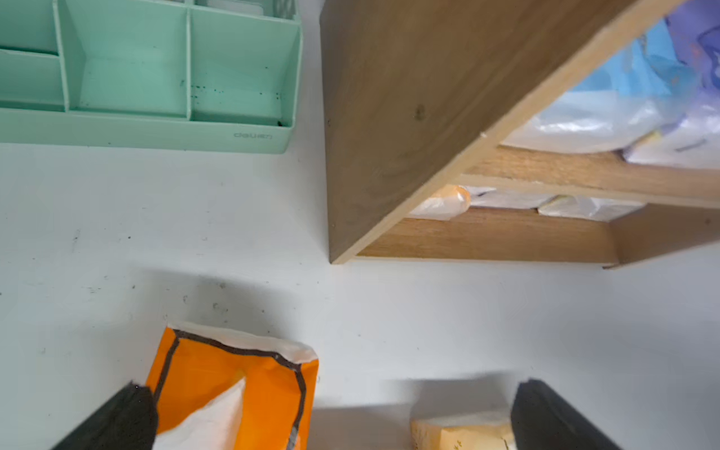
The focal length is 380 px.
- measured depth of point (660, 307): 452 millimetres
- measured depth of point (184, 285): 283 millimetres
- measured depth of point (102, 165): 284 millimetres
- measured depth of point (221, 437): 192 millimetres
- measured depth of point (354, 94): 288 millimetres
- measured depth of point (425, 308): 348 millimetres
